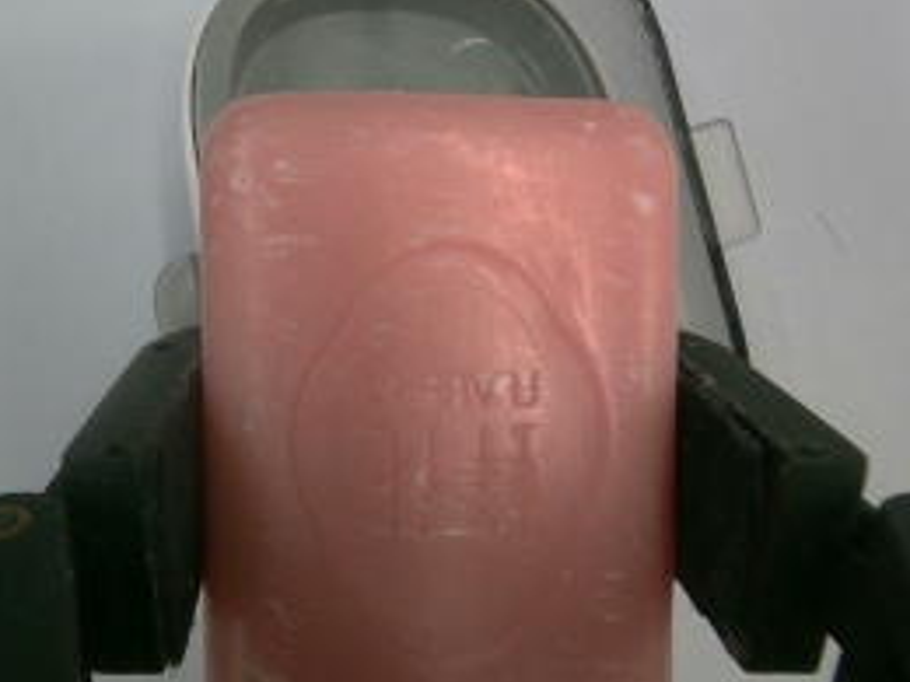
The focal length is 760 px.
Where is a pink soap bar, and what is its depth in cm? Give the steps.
Location: (442, 229)
Edges: (204, 430), (673, 430)
Size in pixels = 673 − 204 = 469 px
Real size ≈ 4.8 cm
Distance = focal length × real size / size in pixels = 760 × 4.8 / 469 = 7.8 cm
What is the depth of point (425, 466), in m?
0.073
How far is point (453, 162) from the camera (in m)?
0.074
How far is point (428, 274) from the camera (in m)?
0.073
